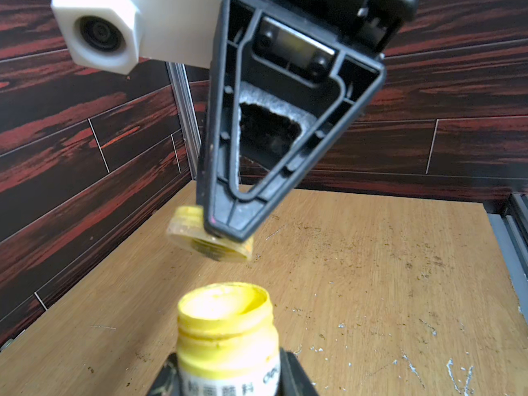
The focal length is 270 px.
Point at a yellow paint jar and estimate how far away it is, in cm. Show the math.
Position in the image: (228, 335)
Edge pixels: (179, 365), (279, 359)
Span in pixels = √((279 - 179)² + (365 - 359)²) = 100 px
Real span ≈ 2.9 cm
Distance from the camera = focal length · real span / span in pixels = 270 · 2.9 / 100 = 7.8 cm
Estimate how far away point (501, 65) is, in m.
0.44
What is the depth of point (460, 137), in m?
0.52
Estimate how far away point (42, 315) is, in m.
0.49
